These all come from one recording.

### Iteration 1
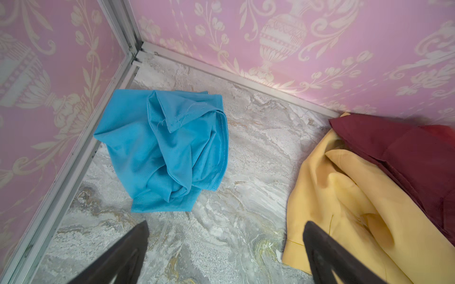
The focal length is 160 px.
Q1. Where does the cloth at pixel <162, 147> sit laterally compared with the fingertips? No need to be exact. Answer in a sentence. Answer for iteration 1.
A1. It's 9 cm to the left.


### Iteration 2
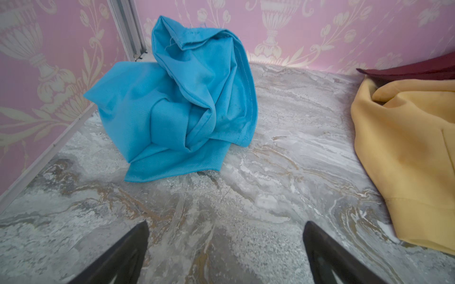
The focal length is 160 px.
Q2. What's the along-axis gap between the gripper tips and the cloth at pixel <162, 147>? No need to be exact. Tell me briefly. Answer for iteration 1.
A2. Around 15 cm forward.

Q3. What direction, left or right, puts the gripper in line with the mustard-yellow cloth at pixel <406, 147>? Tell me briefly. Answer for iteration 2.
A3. Hmm, right.

